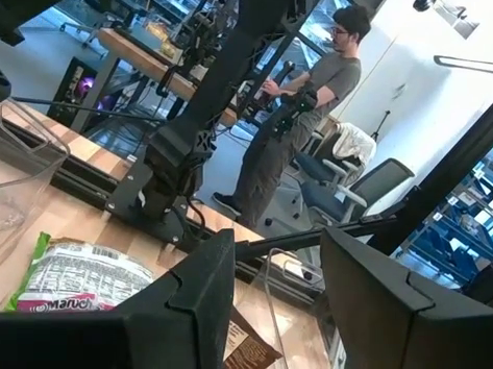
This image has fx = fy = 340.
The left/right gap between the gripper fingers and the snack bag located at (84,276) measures 7.2 inches to the left.
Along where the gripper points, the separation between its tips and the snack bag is 7.7 inches.
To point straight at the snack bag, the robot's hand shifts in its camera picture down.
